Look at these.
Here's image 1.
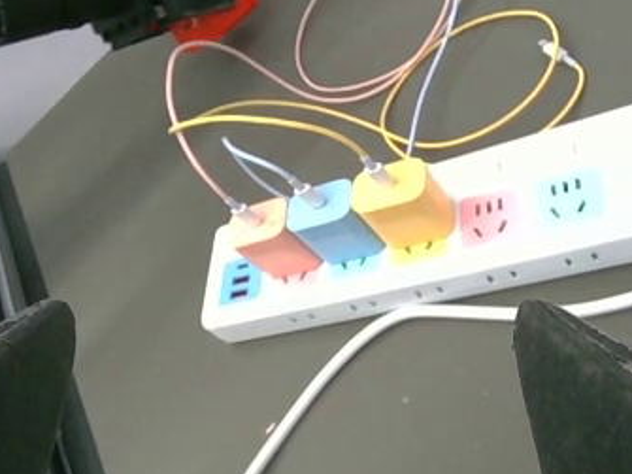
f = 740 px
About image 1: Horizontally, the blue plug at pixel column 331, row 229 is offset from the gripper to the right.
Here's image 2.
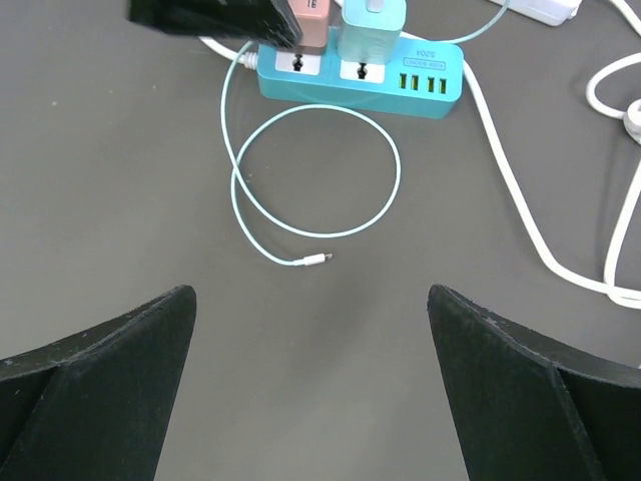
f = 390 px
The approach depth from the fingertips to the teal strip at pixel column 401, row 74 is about 21 centimeters.
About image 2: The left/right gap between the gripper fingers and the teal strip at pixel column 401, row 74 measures 7 centimeters to the right.
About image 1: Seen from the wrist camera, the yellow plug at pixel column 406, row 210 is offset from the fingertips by 5 centimeters to the right.
